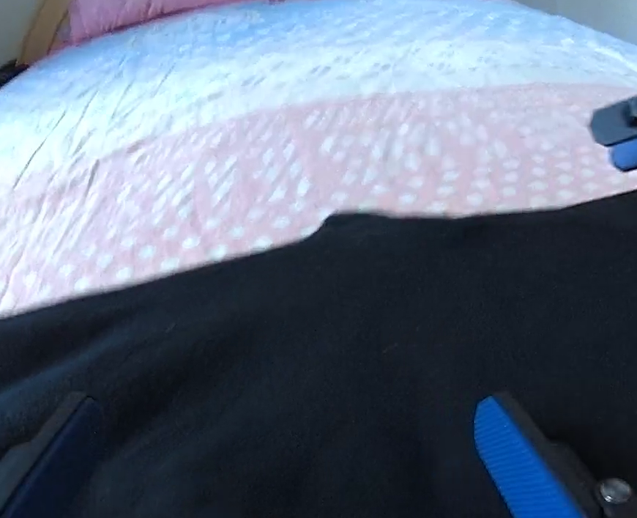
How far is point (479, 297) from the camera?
0.537ft

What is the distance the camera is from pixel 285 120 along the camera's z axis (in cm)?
36.0

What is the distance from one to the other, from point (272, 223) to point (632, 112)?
0.203m

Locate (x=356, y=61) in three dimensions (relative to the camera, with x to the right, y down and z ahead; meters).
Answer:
(0.047, -0.234, 0.497)

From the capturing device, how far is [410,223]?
0.198m

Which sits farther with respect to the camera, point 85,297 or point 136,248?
point 136,248

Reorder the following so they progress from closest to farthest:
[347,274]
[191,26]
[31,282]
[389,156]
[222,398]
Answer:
1. [222,398]
2. [347,274]
3. [31,282]
4. [389,156]
5. [191,26]

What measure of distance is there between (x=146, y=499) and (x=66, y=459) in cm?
4.1

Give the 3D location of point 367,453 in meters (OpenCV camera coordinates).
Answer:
(0.015, 0.057, 0.122)

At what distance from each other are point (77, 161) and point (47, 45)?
158.6cm

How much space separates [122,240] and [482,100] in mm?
332

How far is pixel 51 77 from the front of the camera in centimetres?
74.1

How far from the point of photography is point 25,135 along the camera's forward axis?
0.434 metres

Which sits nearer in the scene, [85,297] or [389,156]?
[85,297]

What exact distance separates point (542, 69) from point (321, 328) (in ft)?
1.656

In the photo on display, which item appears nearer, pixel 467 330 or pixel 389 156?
pixel 467 330

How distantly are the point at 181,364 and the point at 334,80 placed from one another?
36.9cm

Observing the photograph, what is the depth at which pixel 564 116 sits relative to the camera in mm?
350

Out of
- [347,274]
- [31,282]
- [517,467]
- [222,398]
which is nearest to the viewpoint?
[517,467]

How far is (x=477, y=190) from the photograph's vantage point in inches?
10.14

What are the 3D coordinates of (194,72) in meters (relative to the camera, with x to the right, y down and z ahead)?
(-0.156, -0.240, 0.524)

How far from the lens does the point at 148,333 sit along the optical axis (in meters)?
0.155

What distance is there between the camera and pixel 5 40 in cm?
136.8
